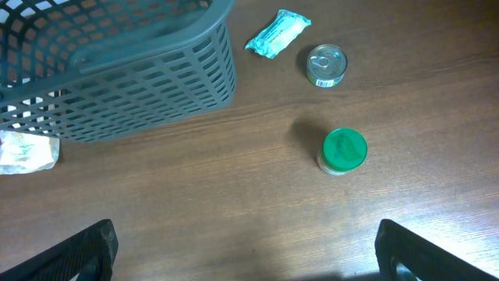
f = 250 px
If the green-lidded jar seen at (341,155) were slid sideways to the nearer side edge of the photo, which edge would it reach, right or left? Right.
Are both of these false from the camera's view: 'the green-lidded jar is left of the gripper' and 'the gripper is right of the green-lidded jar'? Yes.
